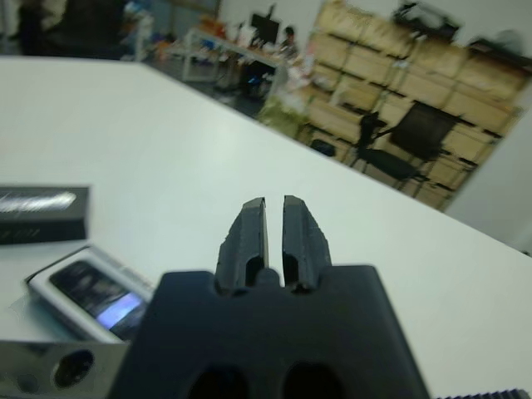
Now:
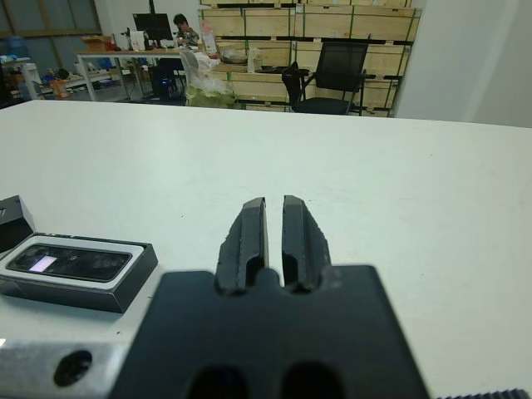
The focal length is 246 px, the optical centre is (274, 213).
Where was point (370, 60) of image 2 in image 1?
[452, 137]
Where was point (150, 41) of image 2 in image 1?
[255, 42]
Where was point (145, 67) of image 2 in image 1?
[240, 62]
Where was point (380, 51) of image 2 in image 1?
[465, 132]
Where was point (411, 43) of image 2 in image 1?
[500, 137]
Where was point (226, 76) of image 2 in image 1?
[308, 99]
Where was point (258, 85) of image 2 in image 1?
[334, 118]
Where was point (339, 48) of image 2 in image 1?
[426, 115]
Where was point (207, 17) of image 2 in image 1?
[314, 40]
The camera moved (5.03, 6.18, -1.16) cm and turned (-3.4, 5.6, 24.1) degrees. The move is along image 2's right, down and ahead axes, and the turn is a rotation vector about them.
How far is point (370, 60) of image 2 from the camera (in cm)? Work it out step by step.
Same point in image 1: (452, 137)
Lens distortion: small
Without the rotation = (452, 137) rotated by (3.4, -5.6, -24.1) degrees = (376, 66)
Disparity in x = 376 - 370 = 6 px, too small to triangulate
Estimated depth: about 231.9 cm
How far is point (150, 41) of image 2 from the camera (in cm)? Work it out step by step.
Same point in image 1: (255, 42)
Lens distortion: small
Without the rotation = (255, 42) rotated by (3.4, -5.6, -24.1) degrees = (153, 45)
Disparity in y = 45 - 41 = 4 px, too small to triangulate
Estimated depth: about 327.5 cm
